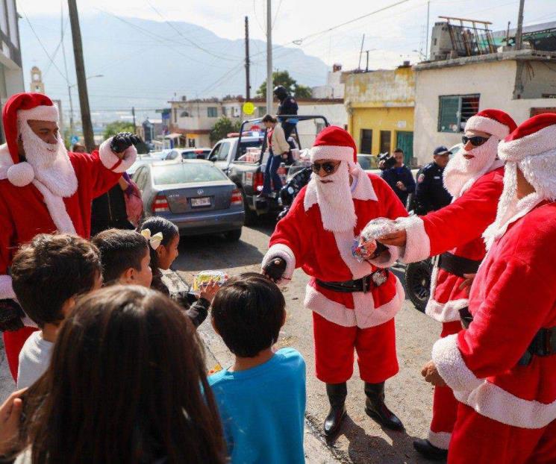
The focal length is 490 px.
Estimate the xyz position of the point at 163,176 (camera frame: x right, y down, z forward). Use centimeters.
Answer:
(-198, -96, 834)

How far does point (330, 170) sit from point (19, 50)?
578 inches

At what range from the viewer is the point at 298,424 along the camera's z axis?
182cm

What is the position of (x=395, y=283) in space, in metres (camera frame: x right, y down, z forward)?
(0.80, 0.35, 3.31)

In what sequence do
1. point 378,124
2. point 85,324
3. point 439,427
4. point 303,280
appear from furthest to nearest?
point 378,124
point 303,280
point 439,427
point 85,324

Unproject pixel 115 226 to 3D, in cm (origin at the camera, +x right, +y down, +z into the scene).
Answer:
(-155, -5, 462)

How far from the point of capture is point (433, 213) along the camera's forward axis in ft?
8.45

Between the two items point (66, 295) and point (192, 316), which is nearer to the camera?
point (66, 295)

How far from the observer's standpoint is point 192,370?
1150 millimetres

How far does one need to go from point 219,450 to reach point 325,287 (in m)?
2.04

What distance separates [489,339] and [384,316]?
4.56 feet

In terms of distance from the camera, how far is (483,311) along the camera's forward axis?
1784 mm

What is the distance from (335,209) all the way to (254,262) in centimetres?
461

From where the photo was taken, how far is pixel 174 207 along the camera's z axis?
26.2ft

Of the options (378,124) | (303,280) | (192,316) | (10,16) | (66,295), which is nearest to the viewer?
(66,295)

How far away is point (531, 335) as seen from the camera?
170 cm

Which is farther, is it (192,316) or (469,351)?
(192,316)

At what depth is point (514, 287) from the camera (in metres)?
1.68

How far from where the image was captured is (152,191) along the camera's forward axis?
7.98m

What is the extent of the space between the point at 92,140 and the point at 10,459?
13.9 meters

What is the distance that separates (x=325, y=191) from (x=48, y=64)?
37.6 metres

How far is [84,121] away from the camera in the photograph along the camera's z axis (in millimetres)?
13508
